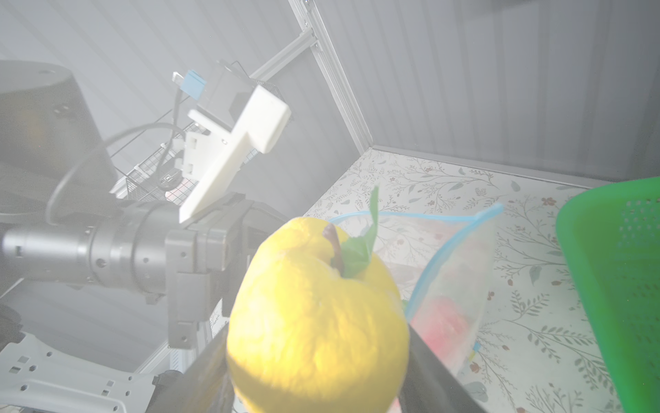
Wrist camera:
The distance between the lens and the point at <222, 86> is 12.9 centimeters.
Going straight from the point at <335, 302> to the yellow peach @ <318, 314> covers 0.6 centimeters.
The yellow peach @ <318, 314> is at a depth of 6.6 centimeters.
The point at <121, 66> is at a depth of 48.2 centimeters.
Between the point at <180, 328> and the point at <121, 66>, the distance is 59.3 centimeters.
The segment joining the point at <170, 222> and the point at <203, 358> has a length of 9.7 centimeters.
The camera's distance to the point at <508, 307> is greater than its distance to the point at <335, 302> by 26.4 centimeters.
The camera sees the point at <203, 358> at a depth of 7.3 centimeters.
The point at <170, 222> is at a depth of 14.4 centimeters.
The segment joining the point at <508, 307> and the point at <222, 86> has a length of 43.4 centimeters.
